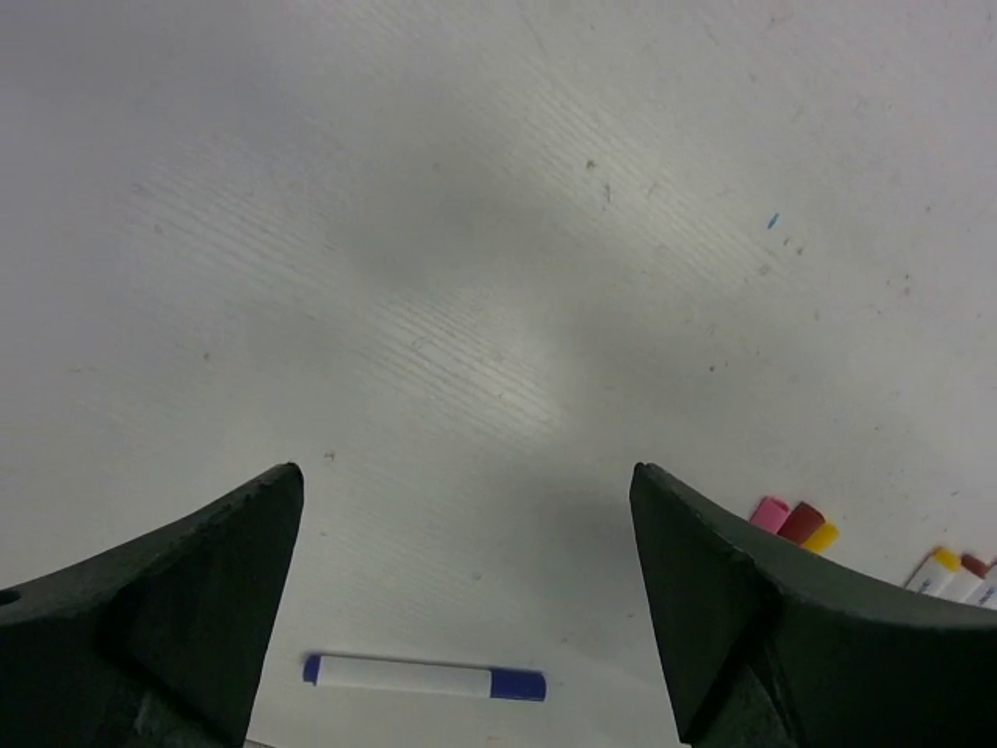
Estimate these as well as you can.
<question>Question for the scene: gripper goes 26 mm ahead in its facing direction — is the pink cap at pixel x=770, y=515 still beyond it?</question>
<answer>Yes.</answer>
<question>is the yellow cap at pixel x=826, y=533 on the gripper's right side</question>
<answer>Yes.</answer>
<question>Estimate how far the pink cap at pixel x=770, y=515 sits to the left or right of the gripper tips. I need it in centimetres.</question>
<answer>13.4 cm to the right.</answer>
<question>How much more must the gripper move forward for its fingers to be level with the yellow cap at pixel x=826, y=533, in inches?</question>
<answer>Around 2.3 in to go.</answer>
